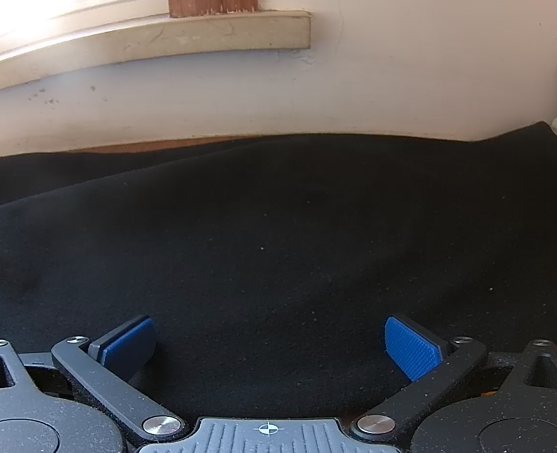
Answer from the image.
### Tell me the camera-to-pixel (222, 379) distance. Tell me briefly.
The camera sees pixel (222, 379) at a depth of 13.8 centimetres.

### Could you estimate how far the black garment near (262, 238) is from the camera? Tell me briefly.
Measured from the camera, the black garment near (262, 238) is 20.0 centimetres away.

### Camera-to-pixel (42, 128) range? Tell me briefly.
Pixel (42, 128) sits 30.5 centimetres from the camera.

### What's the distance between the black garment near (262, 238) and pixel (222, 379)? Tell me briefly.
The black garment near (262, 238) and pixel (222, 379) are 8.4 centimetres apart.

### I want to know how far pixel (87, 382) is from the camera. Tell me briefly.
The distance between the lens and pixel (87, 382) is 6.6 centimetres.

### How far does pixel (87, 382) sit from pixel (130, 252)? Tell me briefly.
The segment joining pixel (130, 252) and pixel (87, 382) has a length of 13.0 centimetres.

